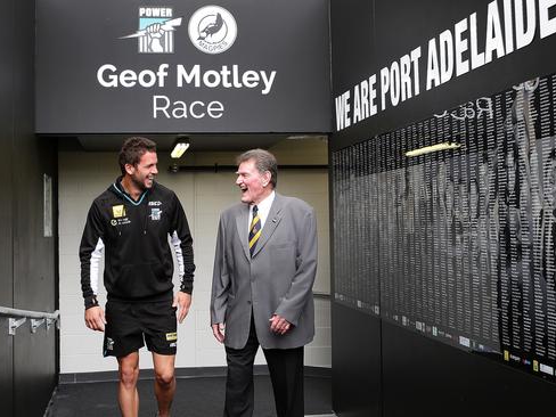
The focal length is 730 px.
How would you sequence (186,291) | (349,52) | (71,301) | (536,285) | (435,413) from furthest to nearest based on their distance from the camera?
(71,301) > (349,52) > (186,291) > (435,413) > (536,285)

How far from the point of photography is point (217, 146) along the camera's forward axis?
6.45 m

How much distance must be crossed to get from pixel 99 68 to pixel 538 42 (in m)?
3.24

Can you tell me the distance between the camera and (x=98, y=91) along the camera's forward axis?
4.88 metres

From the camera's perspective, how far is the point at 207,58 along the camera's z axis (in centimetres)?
498

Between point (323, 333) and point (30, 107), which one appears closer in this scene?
point (30, 107)

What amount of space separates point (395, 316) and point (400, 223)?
1.60 ft

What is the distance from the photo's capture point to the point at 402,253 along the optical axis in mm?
3652

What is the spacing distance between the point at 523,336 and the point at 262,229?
132cm

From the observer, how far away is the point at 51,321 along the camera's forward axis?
5.14 meters

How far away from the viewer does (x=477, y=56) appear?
112 inches

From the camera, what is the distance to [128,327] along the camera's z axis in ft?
12.2

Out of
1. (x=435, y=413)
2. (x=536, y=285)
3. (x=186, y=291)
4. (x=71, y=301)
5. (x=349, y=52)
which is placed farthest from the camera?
(x=71, y=301)

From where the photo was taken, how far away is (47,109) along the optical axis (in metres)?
4.82

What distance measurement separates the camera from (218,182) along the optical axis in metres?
6.79

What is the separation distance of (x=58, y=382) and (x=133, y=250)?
3179 mm

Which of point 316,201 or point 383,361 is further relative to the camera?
point 316,201

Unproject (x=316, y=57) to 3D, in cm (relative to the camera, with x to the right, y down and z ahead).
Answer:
(27, -105, 509)

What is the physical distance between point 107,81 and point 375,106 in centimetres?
190

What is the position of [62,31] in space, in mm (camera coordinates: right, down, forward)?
(-1457, -1196, 4867)

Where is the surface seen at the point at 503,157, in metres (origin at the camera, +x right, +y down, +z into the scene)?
(0.80, -0.18, 2.60)

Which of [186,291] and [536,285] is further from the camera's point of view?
[186,291]

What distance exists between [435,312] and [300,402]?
0.76 m
